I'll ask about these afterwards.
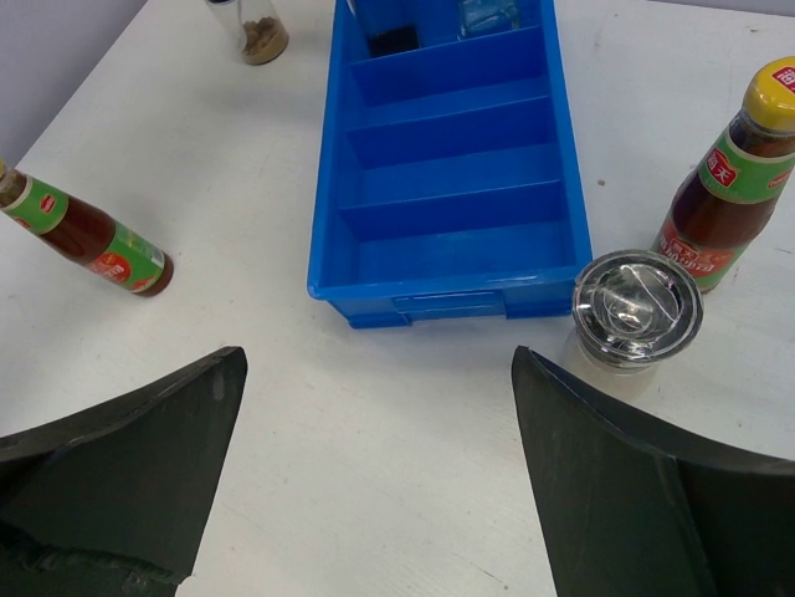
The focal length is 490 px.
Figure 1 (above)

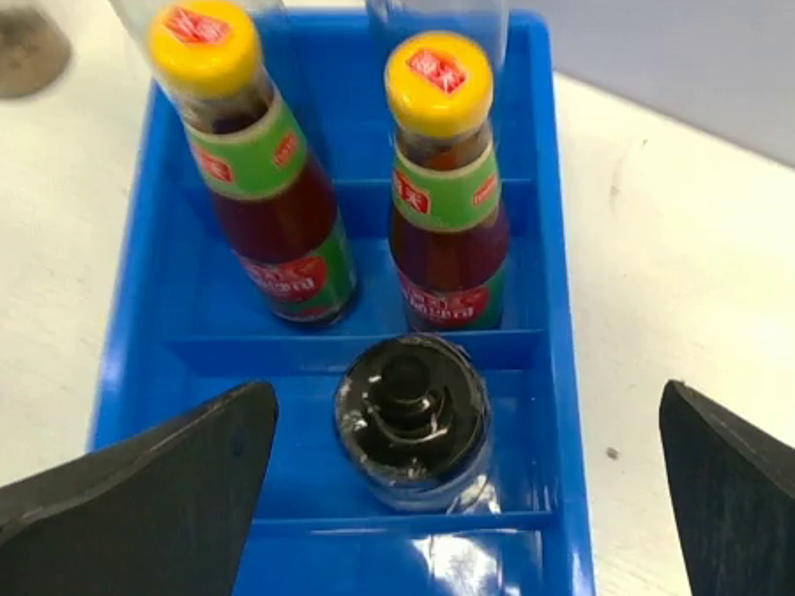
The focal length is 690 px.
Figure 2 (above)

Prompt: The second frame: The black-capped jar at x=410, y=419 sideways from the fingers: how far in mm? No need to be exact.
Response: left 23

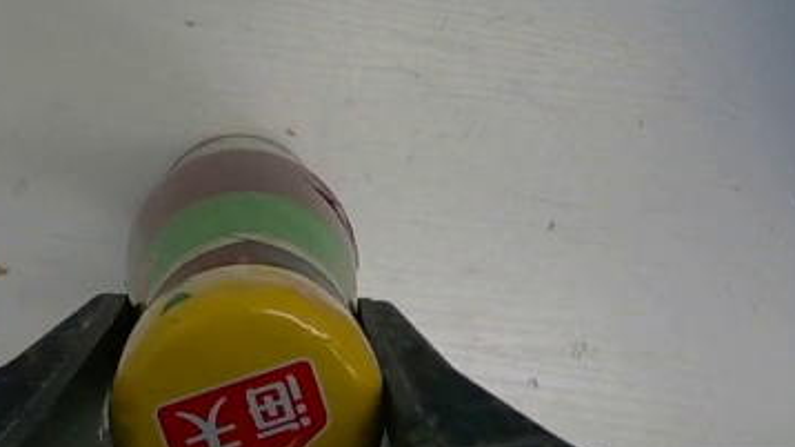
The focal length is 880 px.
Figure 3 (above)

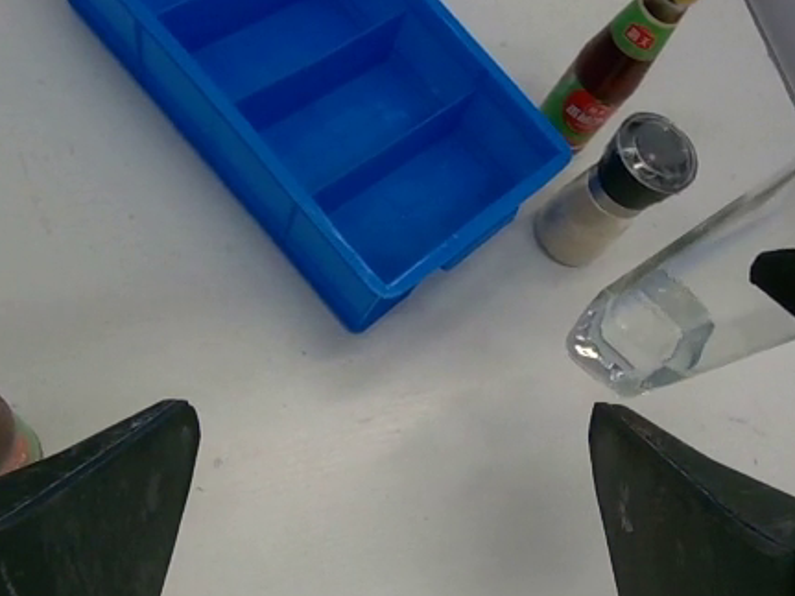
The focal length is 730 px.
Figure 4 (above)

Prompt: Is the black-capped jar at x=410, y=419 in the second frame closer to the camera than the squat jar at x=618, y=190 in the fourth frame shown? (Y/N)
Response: Y

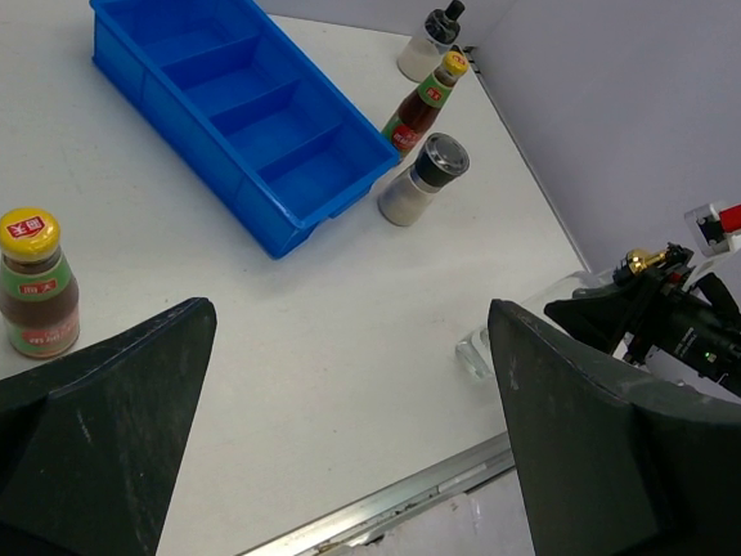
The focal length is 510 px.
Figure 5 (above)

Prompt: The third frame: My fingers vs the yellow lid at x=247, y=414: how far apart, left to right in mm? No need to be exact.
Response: right 2

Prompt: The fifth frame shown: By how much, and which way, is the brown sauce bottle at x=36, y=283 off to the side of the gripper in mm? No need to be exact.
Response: left 214

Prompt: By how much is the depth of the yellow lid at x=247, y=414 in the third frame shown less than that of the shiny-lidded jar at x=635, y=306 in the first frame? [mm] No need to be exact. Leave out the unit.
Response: 138

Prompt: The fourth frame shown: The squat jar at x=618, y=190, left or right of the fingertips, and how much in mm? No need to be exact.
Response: right 145

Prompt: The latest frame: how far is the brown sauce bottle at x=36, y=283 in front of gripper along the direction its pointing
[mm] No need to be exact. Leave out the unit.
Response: 110

